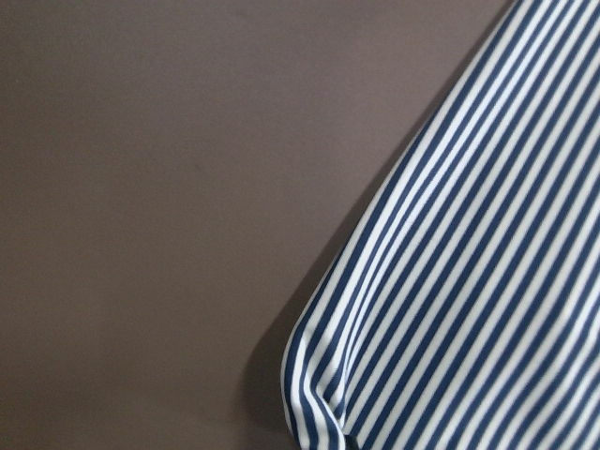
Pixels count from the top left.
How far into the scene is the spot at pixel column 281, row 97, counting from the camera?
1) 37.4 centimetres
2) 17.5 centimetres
2)
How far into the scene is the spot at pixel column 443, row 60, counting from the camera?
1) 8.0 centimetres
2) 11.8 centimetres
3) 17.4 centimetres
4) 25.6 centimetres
3)
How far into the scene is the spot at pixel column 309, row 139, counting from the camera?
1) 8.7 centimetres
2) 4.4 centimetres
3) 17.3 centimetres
3)
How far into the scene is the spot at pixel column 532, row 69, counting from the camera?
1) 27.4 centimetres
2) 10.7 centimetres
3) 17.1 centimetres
3)
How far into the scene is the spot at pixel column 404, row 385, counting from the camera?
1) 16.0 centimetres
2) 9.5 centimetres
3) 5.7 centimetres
1)
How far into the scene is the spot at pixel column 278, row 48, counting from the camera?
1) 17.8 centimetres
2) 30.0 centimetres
1)
